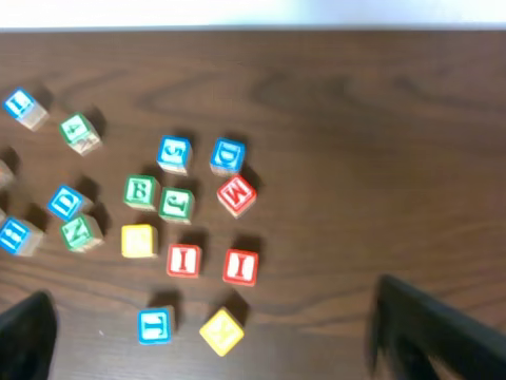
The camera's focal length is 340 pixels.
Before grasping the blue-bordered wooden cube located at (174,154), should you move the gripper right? no
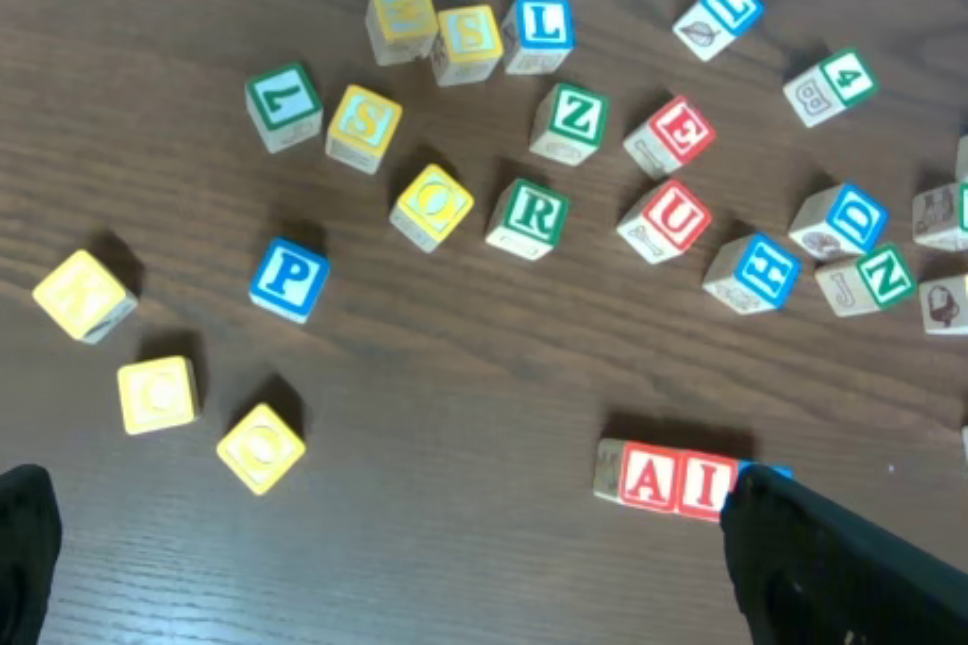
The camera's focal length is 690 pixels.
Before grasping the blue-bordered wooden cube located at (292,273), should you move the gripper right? no
